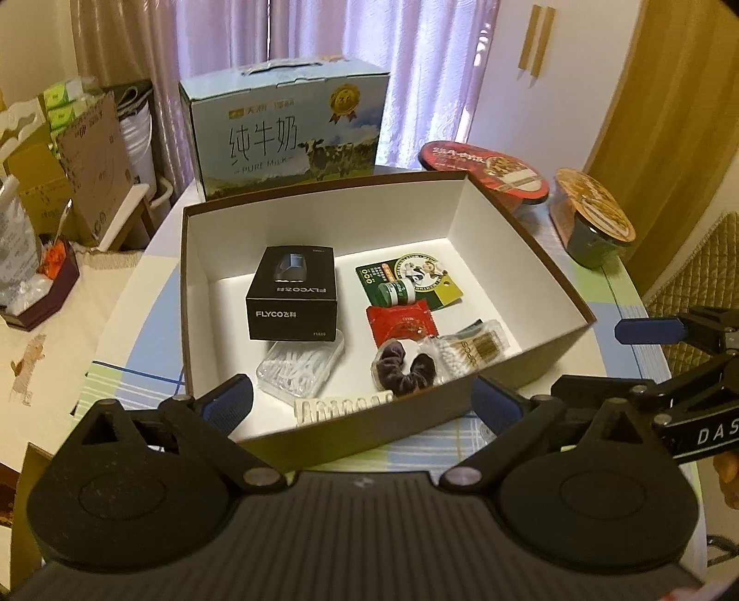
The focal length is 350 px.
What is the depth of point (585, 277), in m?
0.473
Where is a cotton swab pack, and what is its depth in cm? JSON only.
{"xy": [471, 352], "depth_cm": 33.5}
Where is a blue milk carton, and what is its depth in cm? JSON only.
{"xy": [287, 134], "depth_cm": 39.5}
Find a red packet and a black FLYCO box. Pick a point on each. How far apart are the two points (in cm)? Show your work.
Red packet: pixel (401, 324), depth ≈ 35.3 cm
Black FLYCO box: pixel (293, 296), depth ≈ 28.7 cm
Gap in the image plane ≈ 10.1 cm
Depth gap = 35.3 − 28.7 = 6.6 cm
Distance = √(gap in the image plane² + depth gap²) = √(10.1² + 6.6²) = 12.1 cm
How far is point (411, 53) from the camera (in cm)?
103.9
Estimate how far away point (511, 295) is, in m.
0.378
